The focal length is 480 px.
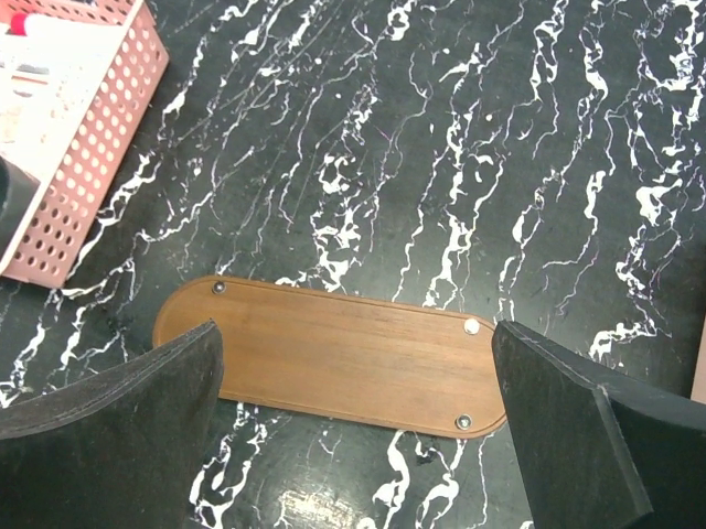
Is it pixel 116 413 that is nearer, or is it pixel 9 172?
pixel 116 413

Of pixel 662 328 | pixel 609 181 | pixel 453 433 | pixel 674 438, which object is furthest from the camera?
pixel 609 181

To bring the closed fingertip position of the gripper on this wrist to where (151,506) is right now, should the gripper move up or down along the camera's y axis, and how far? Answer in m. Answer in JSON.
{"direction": "down", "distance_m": 0.030}

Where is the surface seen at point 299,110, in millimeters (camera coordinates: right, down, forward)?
(-55, -158, 493)

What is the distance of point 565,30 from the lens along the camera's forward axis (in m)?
0.51

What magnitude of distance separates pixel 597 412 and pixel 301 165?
422mm

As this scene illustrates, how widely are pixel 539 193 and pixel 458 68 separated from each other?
16.0 centimetres

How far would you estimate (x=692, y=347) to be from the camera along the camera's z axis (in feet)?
1.34

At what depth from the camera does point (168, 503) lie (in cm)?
10.5

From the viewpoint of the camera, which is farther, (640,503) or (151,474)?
(151,474)

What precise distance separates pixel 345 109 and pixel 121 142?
224 mm

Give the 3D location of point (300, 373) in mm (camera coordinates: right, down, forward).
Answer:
(-43, 89, 391)

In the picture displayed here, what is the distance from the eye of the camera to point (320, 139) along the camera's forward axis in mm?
483

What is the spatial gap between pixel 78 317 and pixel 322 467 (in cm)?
26.1

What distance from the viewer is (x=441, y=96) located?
19.31 inches

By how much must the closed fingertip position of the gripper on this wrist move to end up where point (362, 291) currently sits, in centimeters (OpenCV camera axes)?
(1.3, 0.5, 28.7)

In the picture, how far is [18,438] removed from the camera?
0.202ft

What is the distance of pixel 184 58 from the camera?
51.8 centimetres

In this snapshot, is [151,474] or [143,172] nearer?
[151,474]

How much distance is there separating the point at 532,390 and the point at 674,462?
0.168 feet

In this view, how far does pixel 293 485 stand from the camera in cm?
39.3

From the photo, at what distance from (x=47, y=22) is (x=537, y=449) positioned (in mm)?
606

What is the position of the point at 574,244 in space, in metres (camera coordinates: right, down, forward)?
(0.206, -0.019, 0.439)

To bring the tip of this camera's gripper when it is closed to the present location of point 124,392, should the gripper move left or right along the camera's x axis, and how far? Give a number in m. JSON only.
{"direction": "left", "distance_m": 0.038}

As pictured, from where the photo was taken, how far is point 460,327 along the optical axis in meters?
0.40

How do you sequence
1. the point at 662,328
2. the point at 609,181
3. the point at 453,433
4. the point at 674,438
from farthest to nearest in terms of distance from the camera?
the point at 609,181 > the point at 662,328 > the point at 453,433 > the point at 674,438

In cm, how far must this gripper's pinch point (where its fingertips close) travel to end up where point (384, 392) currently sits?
25.1
